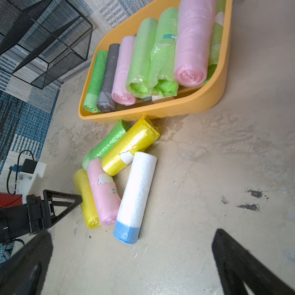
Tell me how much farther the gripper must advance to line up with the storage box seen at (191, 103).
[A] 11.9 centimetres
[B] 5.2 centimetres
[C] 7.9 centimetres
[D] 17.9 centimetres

D

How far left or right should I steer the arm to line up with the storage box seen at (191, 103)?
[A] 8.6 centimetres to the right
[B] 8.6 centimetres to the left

A

